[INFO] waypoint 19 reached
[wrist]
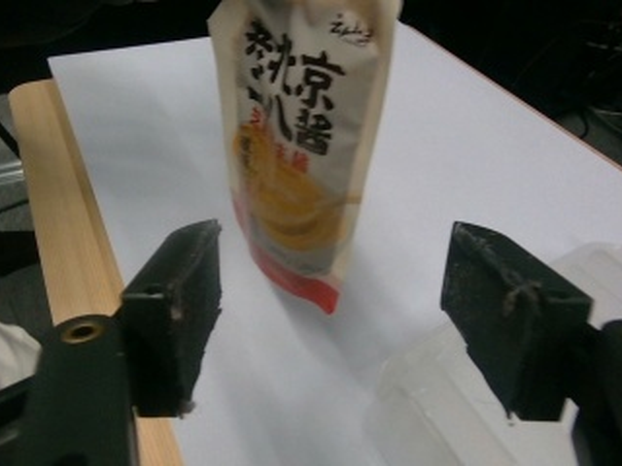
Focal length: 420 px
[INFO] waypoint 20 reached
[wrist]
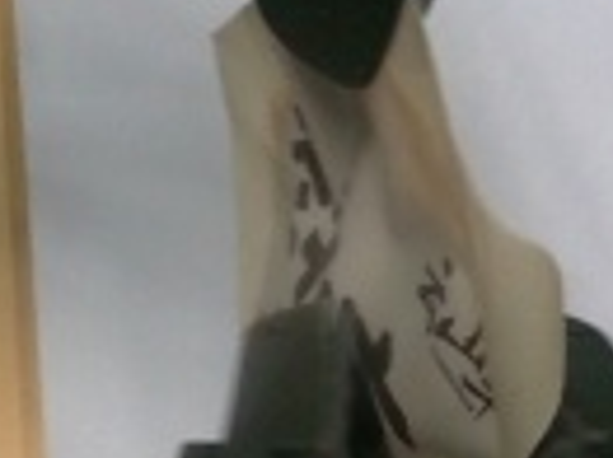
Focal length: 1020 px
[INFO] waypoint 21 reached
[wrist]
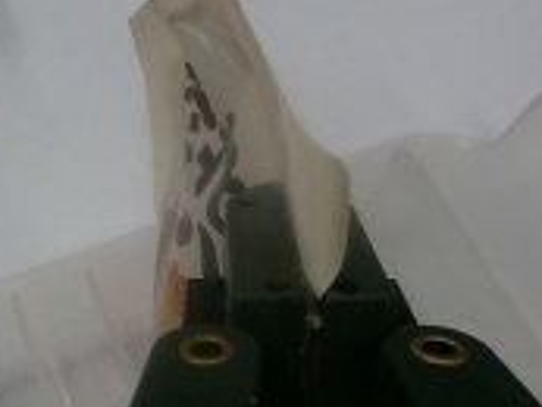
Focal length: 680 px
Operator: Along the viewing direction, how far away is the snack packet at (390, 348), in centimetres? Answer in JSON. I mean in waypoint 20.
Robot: {"result_cm": 9.6}
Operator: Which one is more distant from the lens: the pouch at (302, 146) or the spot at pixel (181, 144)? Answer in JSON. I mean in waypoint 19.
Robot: {"result": "spot at pixel (181, 144)"}
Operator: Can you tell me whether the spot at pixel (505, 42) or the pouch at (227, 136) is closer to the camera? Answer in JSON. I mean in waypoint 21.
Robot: {"result": "pouch at (227, 136)"}
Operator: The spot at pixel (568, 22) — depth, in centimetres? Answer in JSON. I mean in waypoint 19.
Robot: {"result_cm": 137.2}
